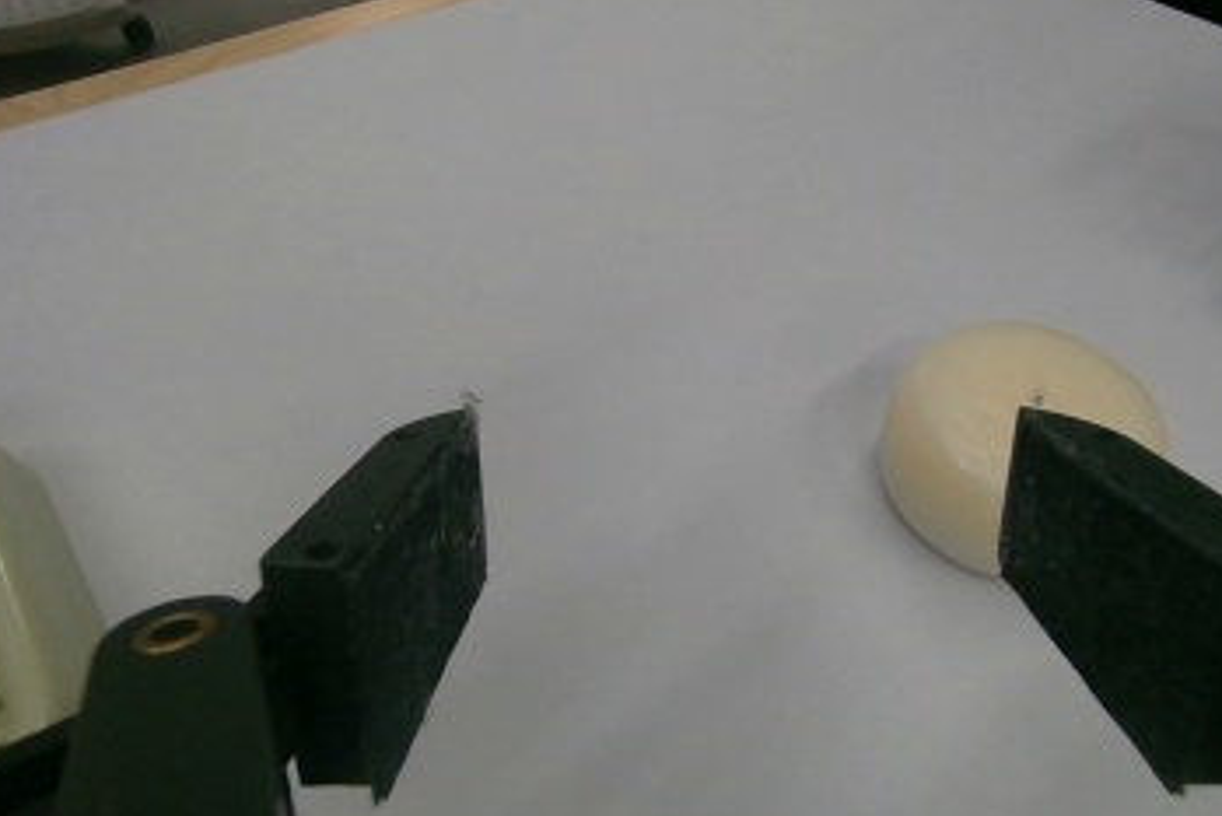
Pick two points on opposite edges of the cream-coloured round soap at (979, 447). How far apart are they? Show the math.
True size ~ 6.7 cm
Opposite edges: (896, 508), (1106, 356)
Size in the image = sqrt((1106 - 896)**2 + (508 - 356)**2) = 259 px
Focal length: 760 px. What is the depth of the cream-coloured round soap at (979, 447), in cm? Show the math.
Depth = focal length * true size / size in the image = 760 * 6.7 / 259 = 19.7 cm
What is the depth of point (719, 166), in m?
0.302
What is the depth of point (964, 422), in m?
0.180
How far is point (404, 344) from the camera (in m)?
0.236
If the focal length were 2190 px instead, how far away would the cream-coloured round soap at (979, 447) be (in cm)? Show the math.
Depth = focal length * true size / size in the image = 2190 * 6.7 / 259 = 56.7 cm
